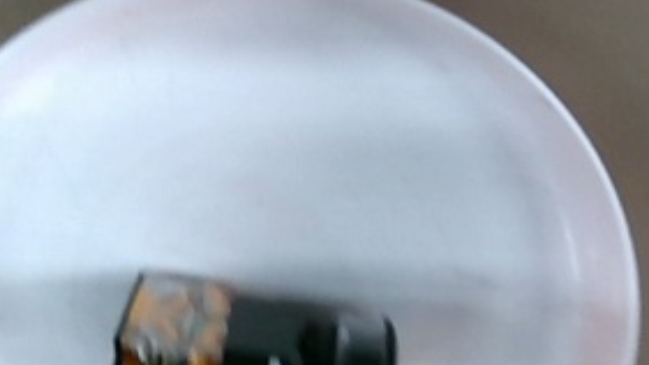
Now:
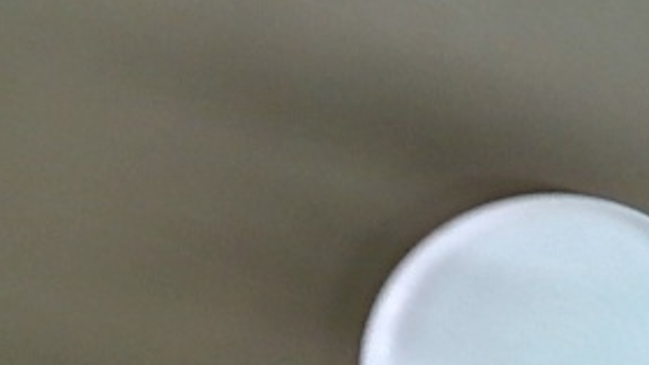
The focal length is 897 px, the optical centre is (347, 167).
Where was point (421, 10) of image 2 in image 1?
out of view
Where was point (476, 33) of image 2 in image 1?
out of view
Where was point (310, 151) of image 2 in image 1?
out of view
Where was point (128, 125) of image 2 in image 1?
out of view
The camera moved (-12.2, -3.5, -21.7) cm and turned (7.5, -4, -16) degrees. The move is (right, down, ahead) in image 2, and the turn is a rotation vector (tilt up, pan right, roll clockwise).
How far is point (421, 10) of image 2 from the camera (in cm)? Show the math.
Match in image 1: out of view, so can't triangulate
Estimated depth ≈ 42.5 cm
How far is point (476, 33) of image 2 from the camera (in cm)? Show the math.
Match in image 1: out of view, so can't triangulate
Estimated depth ≈ 42.4 cm
